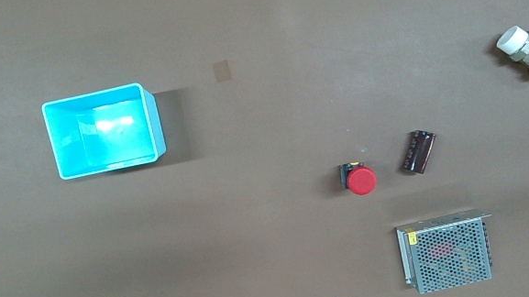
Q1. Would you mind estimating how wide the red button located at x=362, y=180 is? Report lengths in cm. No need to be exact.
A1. 4 cm

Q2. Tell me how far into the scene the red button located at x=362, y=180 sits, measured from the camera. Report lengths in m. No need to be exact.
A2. 0.48 m

